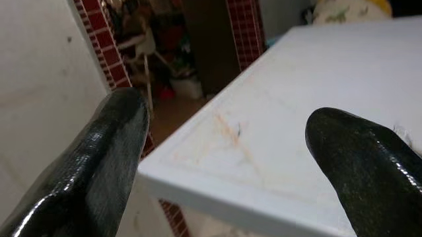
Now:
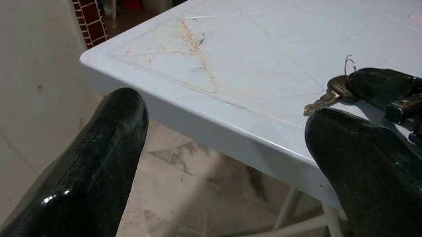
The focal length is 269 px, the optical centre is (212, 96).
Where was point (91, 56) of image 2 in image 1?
[147, 166]
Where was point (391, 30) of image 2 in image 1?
[416, 85]
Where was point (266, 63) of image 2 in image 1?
[302, 144]
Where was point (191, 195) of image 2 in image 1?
out of view
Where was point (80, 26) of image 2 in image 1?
hidden
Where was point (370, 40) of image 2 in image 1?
[397, 100]
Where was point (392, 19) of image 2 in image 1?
[414, 73]
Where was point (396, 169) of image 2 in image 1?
on the gripper
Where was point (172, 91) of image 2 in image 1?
[223, 189]
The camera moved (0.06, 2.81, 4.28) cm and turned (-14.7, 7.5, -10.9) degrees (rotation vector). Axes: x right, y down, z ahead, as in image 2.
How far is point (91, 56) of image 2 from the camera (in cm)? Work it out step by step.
In image 1: (147, 166)
Lens distortion: small
Without the rotation = (147, 166) rotated by (14.7, -7.5, 10.9) degrees = (105, 80)
Parallax in y = 80 - 56 = 24 px
Pixels from centre = 80 - 96 = -16 px
Depth = (focal length × move down - pixels from centre × move ahead) / parallax = (269 × 2.81 - (-16) × 4.28) / 24 = (755.89 - (-68.48)) / 24 = 824.37 / 24 = 34.3 cm
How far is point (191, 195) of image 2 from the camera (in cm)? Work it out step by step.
In image 1: out of view, so can't triangulate
Depth ≈ 93.6 cm
